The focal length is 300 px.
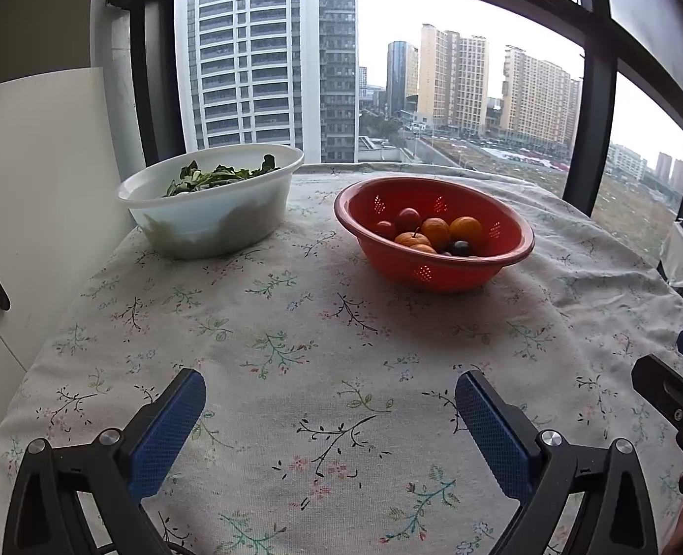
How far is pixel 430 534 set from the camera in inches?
4.24

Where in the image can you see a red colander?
(457, 272)

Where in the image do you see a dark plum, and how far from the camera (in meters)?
(460, 248), 0.294 meters

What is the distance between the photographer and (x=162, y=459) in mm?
66

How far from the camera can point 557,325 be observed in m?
0.216

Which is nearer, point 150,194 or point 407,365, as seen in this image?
point 407,365

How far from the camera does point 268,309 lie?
0.796 ft

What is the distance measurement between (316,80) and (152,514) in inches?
28.91

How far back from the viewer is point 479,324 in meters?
0.234

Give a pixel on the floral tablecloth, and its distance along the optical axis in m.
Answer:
(314, 344), 0.213 m

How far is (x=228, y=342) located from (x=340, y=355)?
3.29 inches

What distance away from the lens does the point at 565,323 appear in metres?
0.230

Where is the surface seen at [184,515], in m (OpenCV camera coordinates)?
(-0.079, 0.121, 0.104)

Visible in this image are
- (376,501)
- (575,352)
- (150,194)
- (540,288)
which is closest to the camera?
(376,501)

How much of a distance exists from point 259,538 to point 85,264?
485 mm

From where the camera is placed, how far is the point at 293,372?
192mm

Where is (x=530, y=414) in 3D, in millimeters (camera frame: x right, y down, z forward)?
(128, 90, 161)

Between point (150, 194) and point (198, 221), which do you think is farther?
point (150, 194)

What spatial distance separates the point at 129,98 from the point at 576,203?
3.931 ft

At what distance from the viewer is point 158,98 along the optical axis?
1.499 ft
